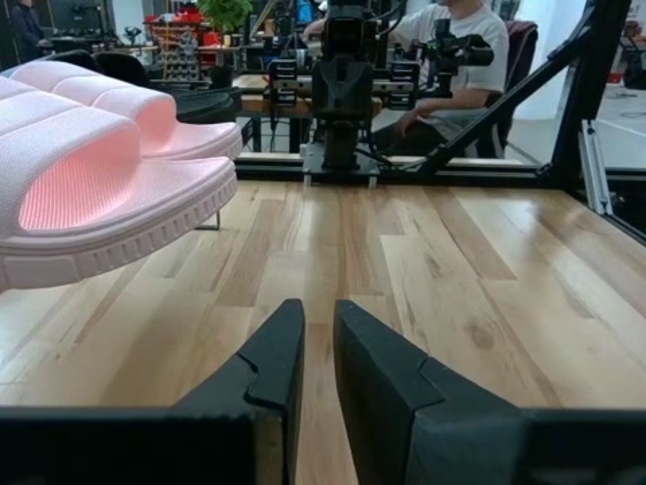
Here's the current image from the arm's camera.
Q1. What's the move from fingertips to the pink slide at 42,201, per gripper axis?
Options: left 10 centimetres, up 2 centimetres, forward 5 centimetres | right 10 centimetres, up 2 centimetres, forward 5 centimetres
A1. left 10 centimetres, up 2 centimetres, forward 5 centimetres

